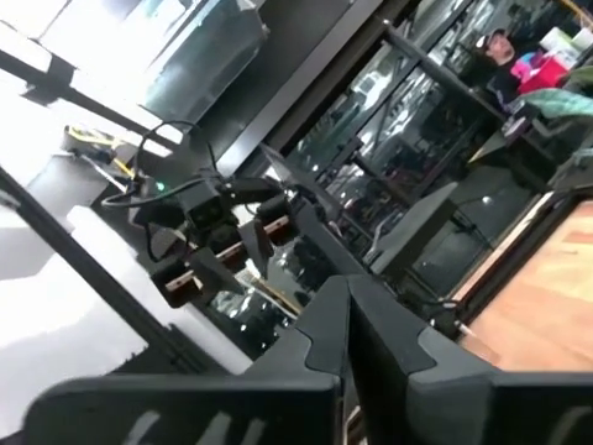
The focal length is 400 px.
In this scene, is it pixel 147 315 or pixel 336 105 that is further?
pixel 336 105

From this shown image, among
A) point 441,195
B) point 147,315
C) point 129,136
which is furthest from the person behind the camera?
point 129,136

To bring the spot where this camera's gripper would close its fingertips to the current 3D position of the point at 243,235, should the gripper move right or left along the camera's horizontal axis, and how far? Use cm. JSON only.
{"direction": "left", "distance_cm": 7.7}

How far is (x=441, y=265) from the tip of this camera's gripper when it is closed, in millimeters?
3795

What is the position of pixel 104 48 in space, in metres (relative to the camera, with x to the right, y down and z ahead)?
(-1.194, -1.082, 2.526)

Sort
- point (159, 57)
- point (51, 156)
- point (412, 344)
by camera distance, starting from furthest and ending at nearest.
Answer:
point (51, 156) → point (159, 57) → point (412, 344)

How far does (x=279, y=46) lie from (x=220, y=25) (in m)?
0.77

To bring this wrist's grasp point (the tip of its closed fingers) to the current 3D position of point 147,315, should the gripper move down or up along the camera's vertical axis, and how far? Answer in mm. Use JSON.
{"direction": "down", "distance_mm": 165}

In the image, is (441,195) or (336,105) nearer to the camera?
(441,195)

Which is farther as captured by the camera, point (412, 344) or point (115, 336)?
point (115, 336)

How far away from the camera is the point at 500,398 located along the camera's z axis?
3.5 cm

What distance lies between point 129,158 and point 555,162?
3663mm

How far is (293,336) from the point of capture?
0.230ft

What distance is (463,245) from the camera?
3.66 meters

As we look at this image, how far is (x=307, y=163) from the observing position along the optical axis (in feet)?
14.07

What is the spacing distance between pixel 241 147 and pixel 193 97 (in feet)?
2.04

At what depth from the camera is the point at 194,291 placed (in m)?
0.49

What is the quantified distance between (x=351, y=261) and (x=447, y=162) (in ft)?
11.86

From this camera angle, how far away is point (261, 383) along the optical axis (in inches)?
1.41

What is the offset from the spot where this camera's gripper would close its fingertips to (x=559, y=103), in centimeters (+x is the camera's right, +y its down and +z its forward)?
(20.8, -12.0, 22.0)

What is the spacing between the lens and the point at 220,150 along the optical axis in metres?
3.82

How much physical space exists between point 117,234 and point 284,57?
2372mm

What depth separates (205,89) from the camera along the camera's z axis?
3.75 meters

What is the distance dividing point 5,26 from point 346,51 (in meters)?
3.19

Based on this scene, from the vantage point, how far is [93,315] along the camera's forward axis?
3601mm

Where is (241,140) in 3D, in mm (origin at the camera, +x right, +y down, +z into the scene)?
(-515, -778, 3817)

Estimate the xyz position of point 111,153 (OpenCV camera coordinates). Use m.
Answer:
(-1.686, -0.628, 3.721)
